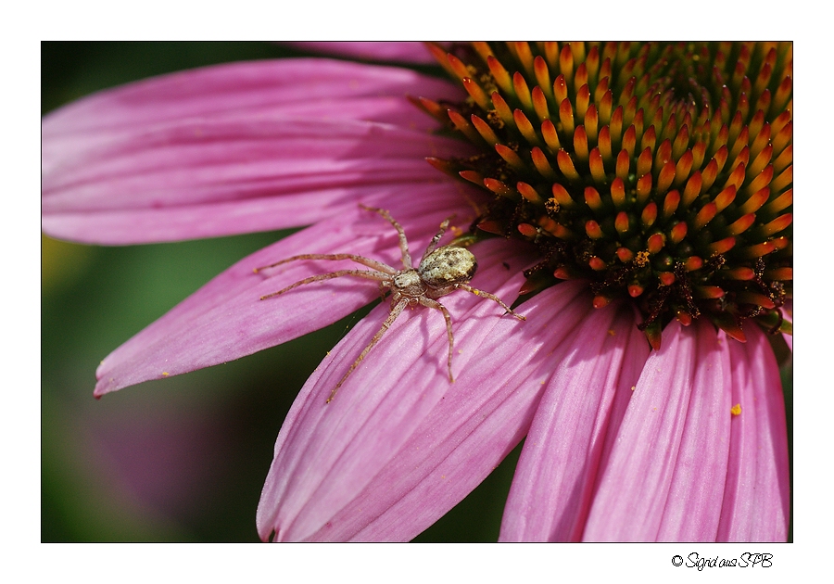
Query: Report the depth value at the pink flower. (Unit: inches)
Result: 2.3
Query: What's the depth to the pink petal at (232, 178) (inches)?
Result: 2.9
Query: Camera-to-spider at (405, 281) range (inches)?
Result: 2.6
